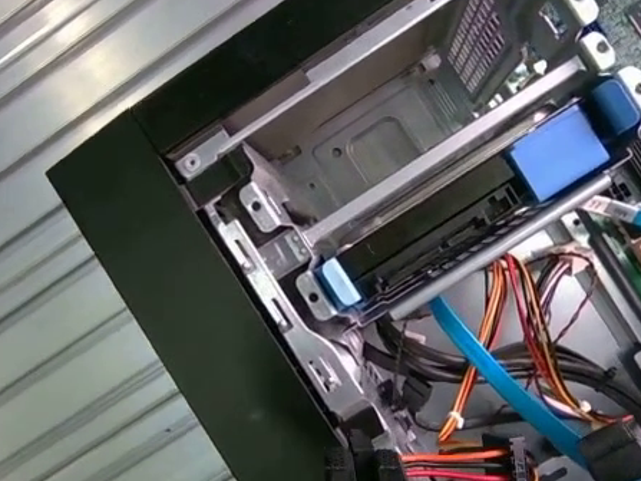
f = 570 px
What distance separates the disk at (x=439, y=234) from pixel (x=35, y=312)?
29.0 centimetres
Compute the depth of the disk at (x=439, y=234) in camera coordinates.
18.9 centimetres
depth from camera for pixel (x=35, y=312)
36.6 centimetres
